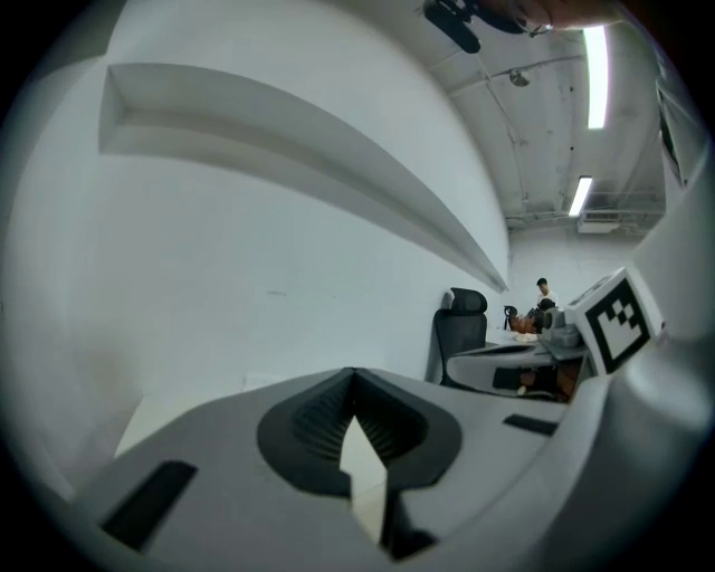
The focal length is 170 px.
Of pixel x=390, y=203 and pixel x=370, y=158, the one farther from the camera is pixel x=390, y=203.
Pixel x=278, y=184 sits 38.4 cm from the camera.
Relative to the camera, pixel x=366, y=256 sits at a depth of 58.2 cm.
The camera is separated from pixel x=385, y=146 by 40.0 cm.
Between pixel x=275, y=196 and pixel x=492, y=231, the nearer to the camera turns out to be pixel x=275, y=196.
